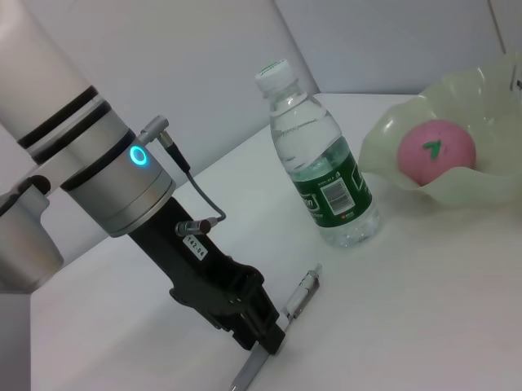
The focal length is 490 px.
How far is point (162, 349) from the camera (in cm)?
47.2
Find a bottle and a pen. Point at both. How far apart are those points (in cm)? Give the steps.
Bottle: pixel (324, 170), depth ~ 41.9 cm
Pen: pixel (295, 300), depth ~ 42.0 cm
Gap in the image plane ~ 11.4 cm
Depth gap = 42.0 - 41.9 = 0.1 cm
Straight-line distance = sqrt(gap in the image plane**2 + depth gap**2) = sqrt(11.4**2 + 0.1**2) = 11.4 cm
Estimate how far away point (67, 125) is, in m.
0.283
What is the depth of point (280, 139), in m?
0.420
